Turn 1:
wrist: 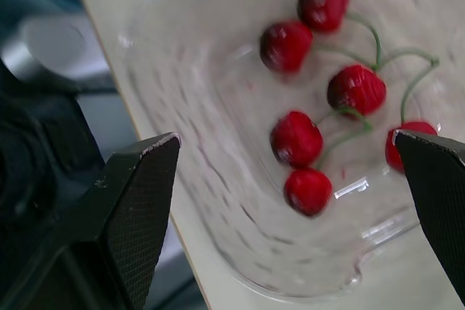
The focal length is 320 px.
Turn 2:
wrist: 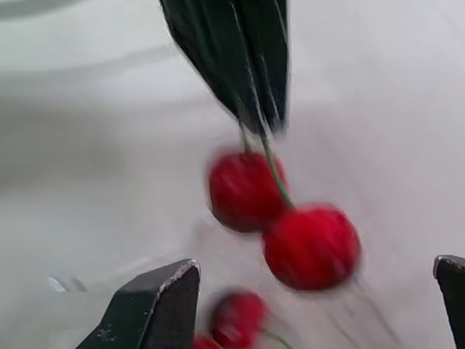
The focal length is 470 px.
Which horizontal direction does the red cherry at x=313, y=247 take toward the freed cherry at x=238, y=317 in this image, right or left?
left

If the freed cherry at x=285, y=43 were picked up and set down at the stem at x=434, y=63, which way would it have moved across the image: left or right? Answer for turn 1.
right

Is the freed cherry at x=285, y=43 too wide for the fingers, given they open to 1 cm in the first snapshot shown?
Yes.

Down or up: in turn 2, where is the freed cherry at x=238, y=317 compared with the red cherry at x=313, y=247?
down

